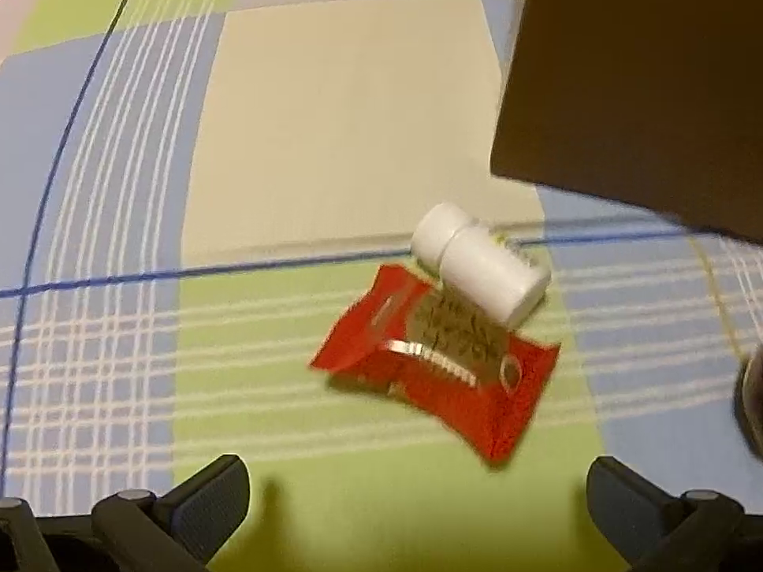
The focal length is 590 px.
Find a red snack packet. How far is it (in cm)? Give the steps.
Position in the image: (414, 340)
Opposite edges: (347, 310), (533, 409)
Size in the image = √((533 − 347)² + (409 − 310)²) = 211 px
True size ≈ 6.9 cm
Distance from the camera = focal length × true size / size in the image = 590 × 6.9 / 211 = 19.3 cm
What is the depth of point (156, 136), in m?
0.241
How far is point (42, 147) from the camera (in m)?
0.236
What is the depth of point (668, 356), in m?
0.210
